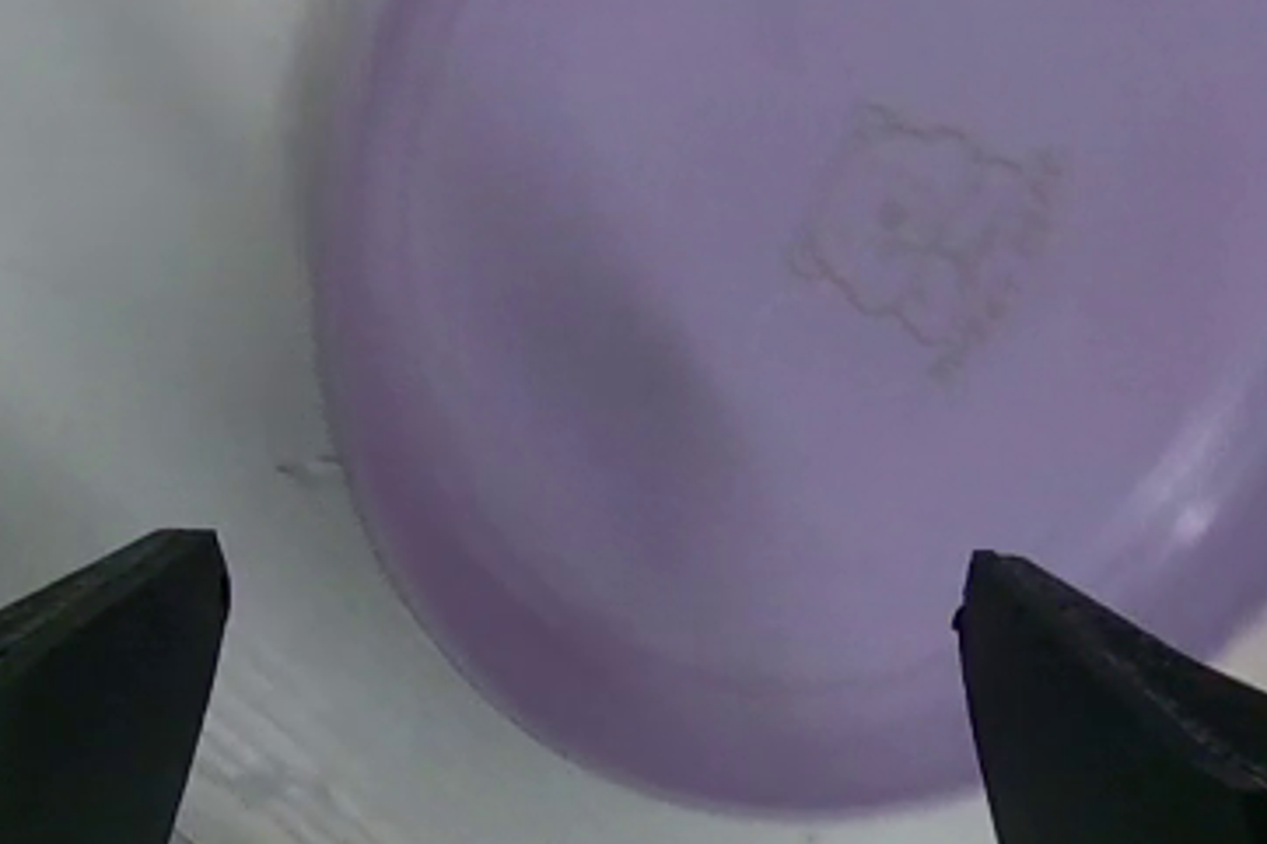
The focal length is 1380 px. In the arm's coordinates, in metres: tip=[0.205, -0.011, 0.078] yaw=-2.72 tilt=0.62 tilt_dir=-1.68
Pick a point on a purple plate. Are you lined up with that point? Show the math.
Purple plate: at (911, 131)
Going straight down, the gripper lands at: (450, 387)
Error right in the picture ≈ 0.078 m
Error up in the picture ≈ 0.035 m
Picture right, in the arm's axes = (cos(yaw), sin(yaw)) = (cos(-2.72), sin(-2.72)) = (-0.912, -0.409)
Picture up, in the arm's axes = (-sin(yaw), cos(yaw)) = (0.409, -0.912)
Move = error right * picture right + error up * picture up = 0.078 * (-0.912, -0.409) + 0.035 * (0.409, -0.912) = (-0.057, -0.064) m
Goal = tip + move = (0.205, -0.011) + (-0.057, -0.064) = (0.148, -0.075) m
Length of the move = sqrt((-0.057)^2 + (-0.064)^2) = 0.086 m
Lined up (within 0.02 m)? 0.086 >= 0.02, so no
